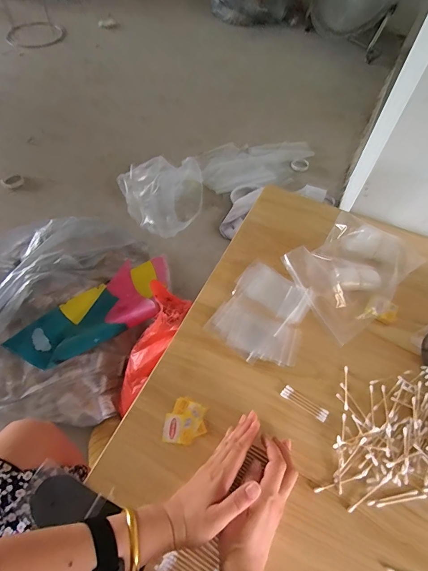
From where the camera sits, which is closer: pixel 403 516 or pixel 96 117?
pixel 403 516

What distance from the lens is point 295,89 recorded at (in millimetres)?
2109

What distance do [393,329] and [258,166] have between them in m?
1.227

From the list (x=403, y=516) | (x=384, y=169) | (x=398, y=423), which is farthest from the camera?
(x=384, y=169)

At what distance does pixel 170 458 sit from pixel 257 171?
1.392 m

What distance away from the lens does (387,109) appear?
46.16 inches

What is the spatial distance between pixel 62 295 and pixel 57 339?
0.403ft

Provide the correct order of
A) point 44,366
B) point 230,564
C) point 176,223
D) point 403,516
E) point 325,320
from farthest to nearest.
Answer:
point 176,223 → point 44,366 → point 325,320 → point 403,516 → point 230,564

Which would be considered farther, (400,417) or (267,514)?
(400,417)

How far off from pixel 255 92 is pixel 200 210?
1086 millimetres

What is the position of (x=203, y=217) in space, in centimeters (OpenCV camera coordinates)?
(-4.4, -28.6, 143.4)

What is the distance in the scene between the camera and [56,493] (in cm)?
45.0

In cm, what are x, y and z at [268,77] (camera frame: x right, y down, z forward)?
(34.6, -130.7, 213.9)

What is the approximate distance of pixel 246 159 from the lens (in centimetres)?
169.2

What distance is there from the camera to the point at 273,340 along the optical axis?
0.570 meters

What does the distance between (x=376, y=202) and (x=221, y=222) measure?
79.9 cm

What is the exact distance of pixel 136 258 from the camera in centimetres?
111.7

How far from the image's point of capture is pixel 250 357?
56.0cm

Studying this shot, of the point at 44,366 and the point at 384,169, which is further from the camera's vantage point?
the point at 44,366

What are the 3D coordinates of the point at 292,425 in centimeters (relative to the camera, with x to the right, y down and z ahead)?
(11.6, 20.7, 50.3)

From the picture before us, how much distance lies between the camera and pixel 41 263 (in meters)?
0.956

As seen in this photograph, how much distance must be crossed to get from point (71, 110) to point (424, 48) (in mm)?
1570

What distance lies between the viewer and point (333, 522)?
0.446 m
